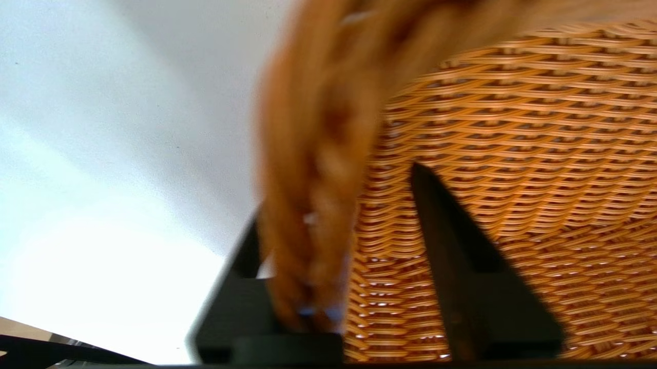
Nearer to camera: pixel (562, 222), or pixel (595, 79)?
pixel (595, 79)
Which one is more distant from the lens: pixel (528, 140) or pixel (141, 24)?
pixel (528, 140)
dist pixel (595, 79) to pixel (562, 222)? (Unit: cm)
9.5
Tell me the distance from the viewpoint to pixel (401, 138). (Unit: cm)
14.3
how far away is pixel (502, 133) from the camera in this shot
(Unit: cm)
15.1
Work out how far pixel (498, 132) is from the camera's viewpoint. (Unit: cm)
15.0
